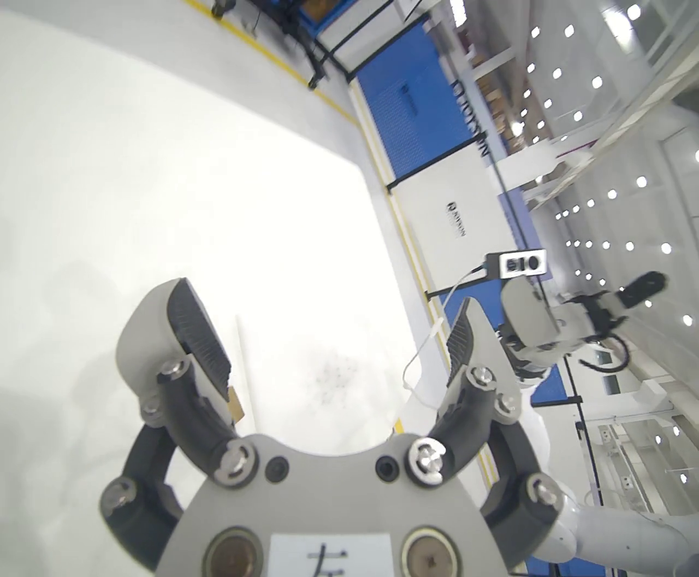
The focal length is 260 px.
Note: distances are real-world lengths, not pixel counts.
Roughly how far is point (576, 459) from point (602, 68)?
5.058m

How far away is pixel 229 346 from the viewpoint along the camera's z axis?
26.8cm

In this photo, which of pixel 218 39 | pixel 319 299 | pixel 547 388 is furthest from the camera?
pixel 547 388

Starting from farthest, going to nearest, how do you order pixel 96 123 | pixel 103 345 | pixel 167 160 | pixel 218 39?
1. pixel 218 39
2. pixel 167 160
3. pixel 96 123
4. pixel 103 345

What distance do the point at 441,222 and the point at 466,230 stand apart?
0.285 metres

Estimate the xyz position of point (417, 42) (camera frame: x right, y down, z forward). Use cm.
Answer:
(86.2, -270.2, 269.9)

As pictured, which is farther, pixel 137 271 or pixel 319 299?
pixel 319 299

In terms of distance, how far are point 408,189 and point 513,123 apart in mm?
2948

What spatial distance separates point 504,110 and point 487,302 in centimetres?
366.2

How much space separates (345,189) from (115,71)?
42.9 cm

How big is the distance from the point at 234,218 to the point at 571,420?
12.940 feet

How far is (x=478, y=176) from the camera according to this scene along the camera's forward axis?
270.7 cm

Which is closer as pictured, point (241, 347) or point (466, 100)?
point (241, 347)

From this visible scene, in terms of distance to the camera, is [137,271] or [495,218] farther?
[495,218]

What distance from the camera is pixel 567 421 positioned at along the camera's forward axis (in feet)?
8.984

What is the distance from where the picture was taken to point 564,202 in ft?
14.793

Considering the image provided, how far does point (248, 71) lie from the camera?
155.7 cm

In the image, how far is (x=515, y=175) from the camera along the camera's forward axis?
3.780 m

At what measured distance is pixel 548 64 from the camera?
3.790m

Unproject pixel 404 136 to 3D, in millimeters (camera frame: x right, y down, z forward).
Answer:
(771, -1772, 2996)

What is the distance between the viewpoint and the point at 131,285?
20.9 cm

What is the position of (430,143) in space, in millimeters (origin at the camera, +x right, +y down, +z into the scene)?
(1027, -1630, 2888)

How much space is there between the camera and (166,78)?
11.05 inches
